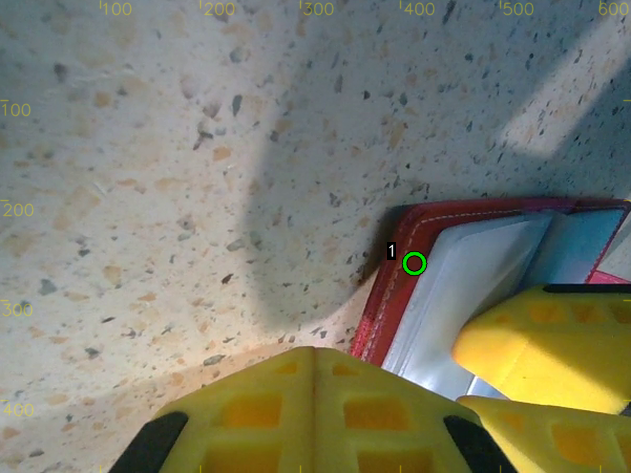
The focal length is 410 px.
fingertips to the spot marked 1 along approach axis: 2 centimetres
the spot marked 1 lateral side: right
